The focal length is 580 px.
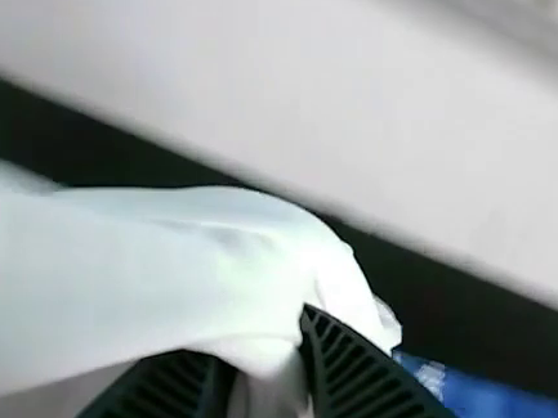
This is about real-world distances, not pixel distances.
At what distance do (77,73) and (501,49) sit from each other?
0.365 m

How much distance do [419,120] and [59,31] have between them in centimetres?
31.6

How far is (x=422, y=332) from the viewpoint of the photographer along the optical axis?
490mm

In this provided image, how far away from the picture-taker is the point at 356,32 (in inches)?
19.88

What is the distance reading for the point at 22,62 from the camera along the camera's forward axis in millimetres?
450

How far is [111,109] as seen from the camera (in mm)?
491

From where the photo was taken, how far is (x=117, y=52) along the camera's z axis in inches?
18.60

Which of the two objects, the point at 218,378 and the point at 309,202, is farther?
the point at 309,202

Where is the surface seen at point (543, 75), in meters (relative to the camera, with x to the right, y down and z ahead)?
(0.244, -0.124, 0.538)

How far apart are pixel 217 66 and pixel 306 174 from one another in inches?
5.13

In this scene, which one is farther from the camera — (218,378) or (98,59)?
(98,59)

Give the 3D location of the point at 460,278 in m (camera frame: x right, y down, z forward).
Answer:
(0.173, 0.066, 0.552)

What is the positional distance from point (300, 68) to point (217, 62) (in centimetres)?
7.3

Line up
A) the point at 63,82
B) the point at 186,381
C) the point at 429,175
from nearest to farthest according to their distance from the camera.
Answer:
1. the point at 186,381
2. the point at 63,82
3. the point at 429,175

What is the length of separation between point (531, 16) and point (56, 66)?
15.72 inches

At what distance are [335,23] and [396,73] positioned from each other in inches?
2.85

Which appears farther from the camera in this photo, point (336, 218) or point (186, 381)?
point (336, 218)

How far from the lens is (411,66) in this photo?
52.3 cm

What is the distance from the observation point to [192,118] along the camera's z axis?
1.699 ft

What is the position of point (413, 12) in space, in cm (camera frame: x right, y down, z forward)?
(11.6, -17.0, 50.5)

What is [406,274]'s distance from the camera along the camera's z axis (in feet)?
1.744

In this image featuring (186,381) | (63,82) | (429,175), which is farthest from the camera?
(429,175)

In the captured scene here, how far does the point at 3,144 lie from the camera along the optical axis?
41.1 centimetres
